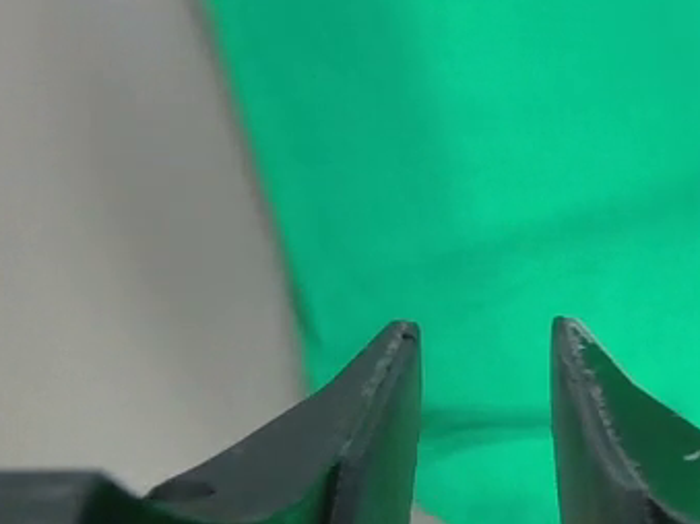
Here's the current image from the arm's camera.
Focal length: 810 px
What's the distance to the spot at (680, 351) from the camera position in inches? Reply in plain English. Its depth is about 11.6 in.
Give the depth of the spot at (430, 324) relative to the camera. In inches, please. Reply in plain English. Around 11.7 in.
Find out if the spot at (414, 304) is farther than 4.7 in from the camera Yes.
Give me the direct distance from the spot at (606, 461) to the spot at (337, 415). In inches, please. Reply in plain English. About 1.3 in.
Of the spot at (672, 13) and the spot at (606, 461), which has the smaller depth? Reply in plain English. The spot at (606, 461) sits closer.
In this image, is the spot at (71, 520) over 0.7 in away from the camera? Yes.
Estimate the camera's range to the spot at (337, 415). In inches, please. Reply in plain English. Approximately 3.9 in.
